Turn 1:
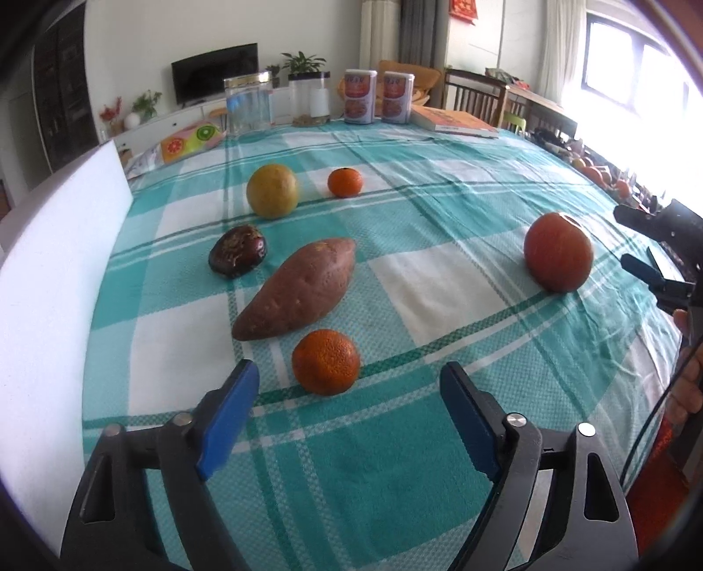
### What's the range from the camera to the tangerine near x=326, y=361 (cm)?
11.7

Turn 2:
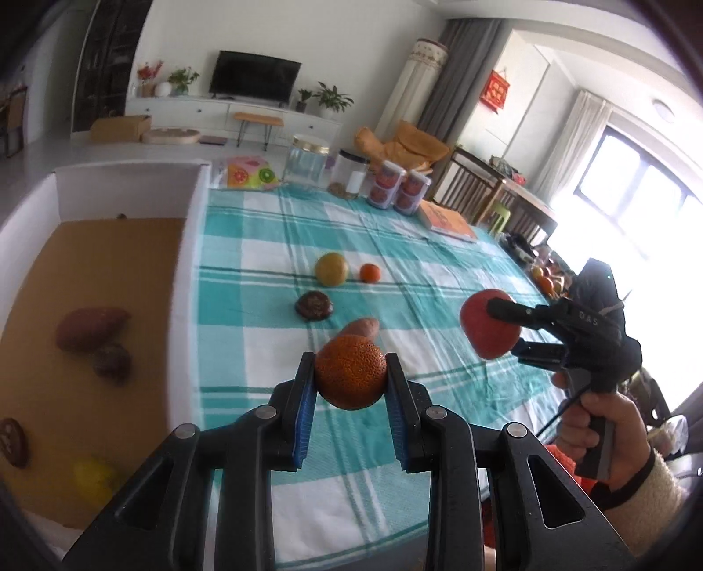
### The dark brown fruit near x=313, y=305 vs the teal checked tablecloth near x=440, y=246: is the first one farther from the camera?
No.

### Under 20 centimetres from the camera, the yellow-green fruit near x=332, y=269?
No.

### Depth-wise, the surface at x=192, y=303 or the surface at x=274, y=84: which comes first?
surface at x=192, y=303

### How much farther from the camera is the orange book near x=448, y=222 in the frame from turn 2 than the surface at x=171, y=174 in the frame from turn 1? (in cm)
43.3

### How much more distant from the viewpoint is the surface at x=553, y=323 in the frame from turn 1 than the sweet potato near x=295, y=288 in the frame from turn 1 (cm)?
2.4

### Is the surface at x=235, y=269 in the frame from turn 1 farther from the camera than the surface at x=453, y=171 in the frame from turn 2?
No.

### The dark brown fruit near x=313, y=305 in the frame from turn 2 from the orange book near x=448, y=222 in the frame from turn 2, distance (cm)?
59.5

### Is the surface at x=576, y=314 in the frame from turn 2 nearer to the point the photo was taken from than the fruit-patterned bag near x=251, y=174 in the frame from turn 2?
Yes.

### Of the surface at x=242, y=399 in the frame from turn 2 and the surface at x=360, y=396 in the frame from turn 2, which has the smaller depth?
surface at x=360, y=396 in the frame from turn 2

